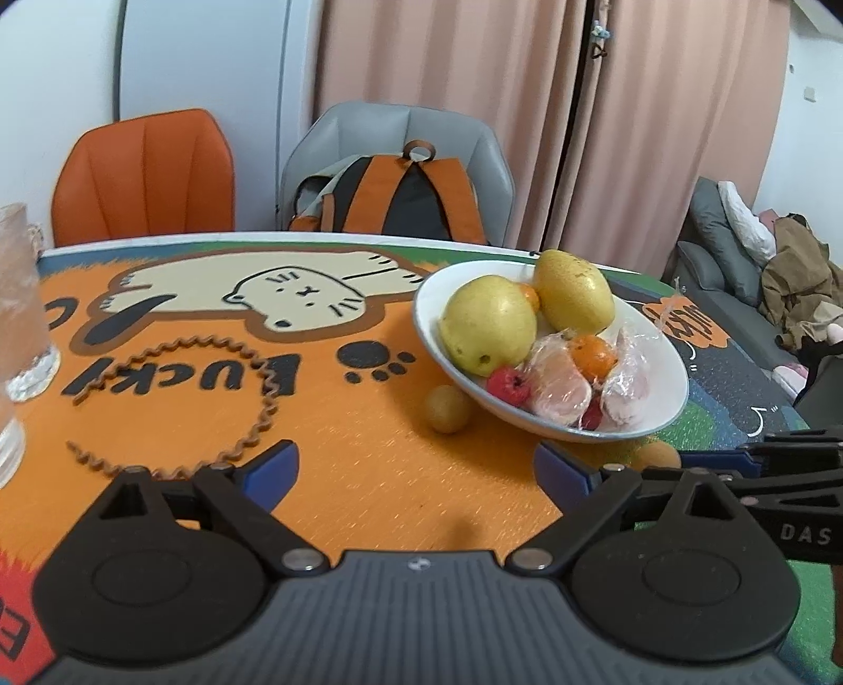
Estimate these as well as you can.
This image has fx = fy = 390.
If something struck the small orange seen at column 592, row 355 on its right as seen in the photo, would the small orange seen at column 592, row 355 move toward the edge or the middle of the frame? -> The middle.
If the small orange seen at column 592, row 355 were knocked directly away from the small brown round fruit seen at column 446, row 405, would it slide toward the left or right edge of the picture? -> Right.
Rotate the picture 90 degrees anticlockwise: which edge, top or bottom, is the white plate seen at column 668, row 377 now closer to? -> Top.
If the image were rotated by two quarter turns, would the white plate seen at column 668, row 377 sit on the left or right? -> Left.
